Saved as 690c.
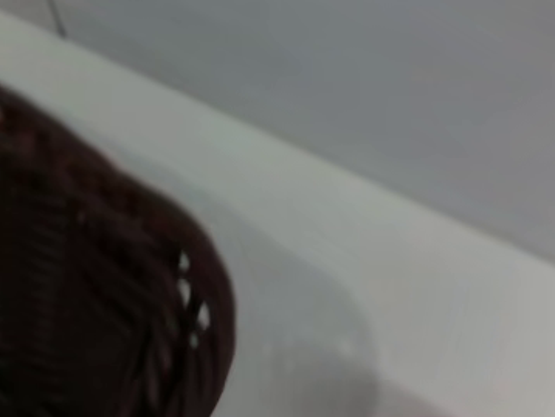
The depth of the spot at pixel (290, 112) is 0.500 m.
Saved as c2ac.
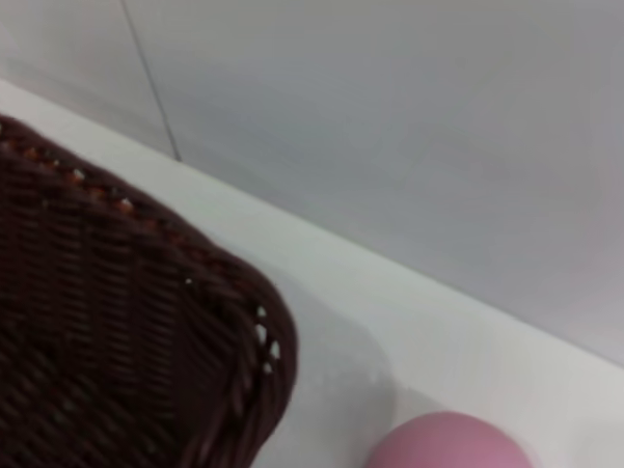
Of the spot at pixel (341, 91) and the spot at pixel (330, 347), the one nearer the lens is the spot at pixel (341, 91).
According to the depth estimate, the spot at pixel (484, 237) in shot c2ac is 0.408 m from the camera.
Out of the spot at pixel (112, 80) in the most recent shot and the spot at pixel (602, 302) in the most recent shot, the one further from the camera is the spot at pixel (112, 80) in the most recent shot.
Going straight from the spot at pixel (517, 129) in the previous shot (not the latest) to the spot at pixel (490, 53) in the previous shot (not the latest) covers 0.048 m.
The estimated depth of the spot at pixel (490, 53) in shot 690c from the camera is 0.370 m.
